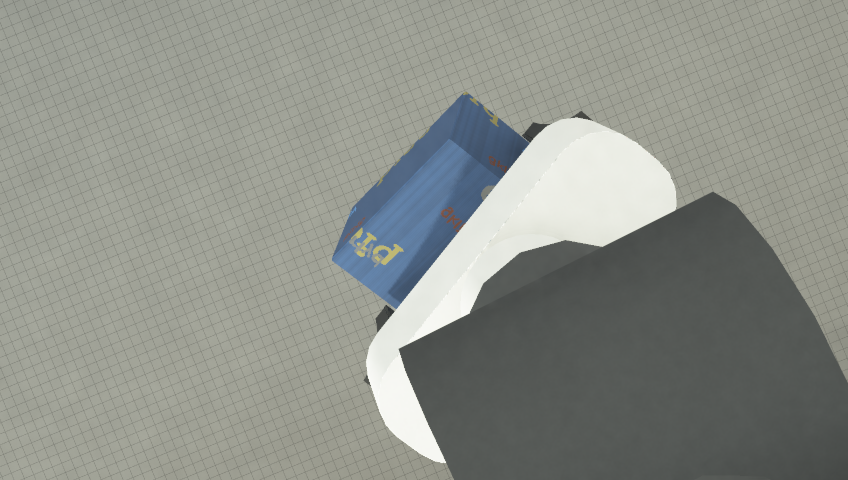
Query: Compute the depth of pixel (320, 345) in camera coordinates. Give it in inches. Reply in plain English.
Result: Roughly 64.2 inches.
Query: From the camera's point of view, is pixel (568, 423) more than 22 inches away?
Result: no
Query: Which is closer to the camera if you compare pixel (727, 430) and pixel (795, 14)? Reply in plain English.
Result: Pixel (727, 430) is nearer.
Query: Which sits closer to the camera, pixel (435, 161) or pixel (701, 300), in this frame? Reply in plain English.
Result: That would be pixel (701, 300).
